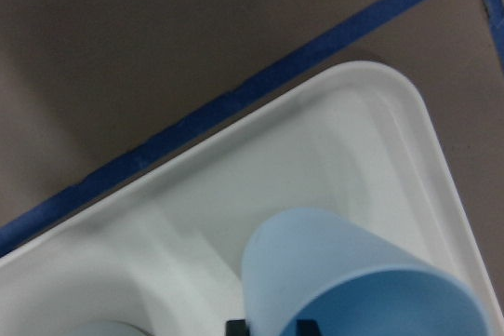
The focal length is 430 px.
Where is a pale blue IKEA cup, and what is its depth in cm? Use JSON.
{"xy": [396, 318], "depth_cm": 17.2}
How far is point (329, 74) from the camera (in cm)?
18.2
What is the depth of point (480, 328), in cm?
14.3
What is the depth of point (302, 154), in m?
0.195
